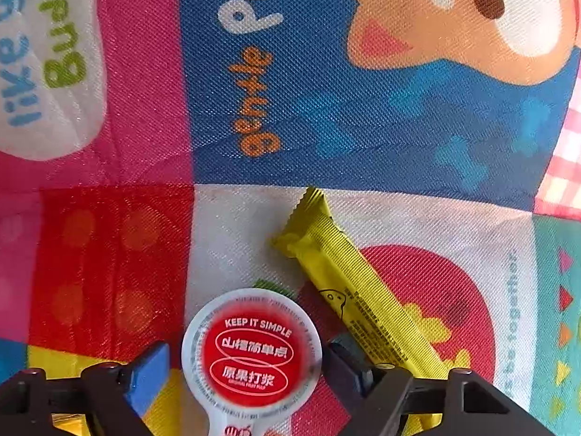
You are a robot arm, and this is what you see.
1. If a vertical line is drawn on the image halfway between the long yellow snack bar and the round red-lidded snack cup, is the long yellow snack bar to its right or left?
right
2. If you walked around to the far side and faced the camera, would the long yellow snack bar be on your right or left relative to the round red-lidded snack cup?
left
